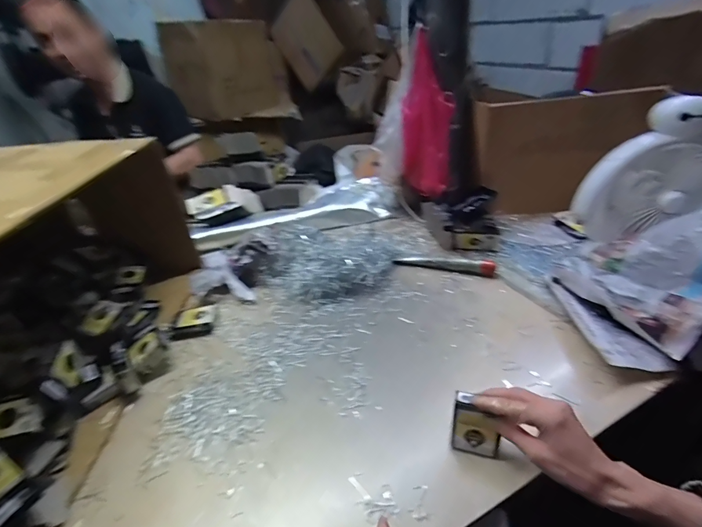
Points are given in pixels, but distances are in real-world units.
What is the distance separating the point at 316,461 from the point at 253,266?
0.425 metres

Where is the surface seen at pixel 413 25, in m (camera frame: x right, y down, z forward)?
(0.129, -0.491, 0.752)

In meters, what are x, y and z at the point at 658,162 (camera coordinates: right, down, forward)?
(0.543, -0.179, 0.642)

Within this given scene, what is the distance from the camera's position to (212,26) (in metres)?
1.750

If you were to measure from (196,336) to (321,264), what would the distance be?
0.263m

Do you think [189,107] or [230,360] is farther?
[189,107]

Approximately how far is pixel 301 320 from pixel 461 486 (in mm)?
363

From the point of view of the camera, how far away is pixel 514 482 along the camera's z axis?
403mm

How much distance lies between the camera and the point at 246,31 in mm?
1826

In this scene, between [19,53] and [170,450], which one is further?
[19,53]

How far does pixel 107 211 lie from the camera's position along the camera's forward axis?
70.9cm

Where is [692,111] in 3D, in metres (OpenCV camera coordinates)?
(0.534, -0.237, 0.569)

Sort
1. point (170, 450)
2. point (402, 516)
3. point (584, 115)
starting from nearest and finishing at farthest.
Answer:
point (402, 516) → point (170, 450) → point (584, 115)

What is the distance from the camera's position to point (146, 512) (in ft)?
1.378

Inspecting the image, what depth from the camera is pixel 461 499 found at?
1.313 feet

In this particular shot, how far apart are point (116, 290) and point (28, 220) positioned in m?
0.301

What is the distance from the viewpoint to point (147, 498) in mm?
434

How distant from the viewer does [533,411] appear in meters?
0.365

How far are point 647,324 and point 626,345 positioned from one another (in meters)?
0.039

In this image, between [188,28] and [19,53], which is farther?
[19,53]

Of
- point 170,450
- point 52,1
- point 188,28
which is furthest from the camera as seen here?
point 188,28

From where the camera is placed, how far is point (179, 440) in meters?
0.495

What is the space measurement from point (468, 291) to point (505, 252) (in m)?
0.158
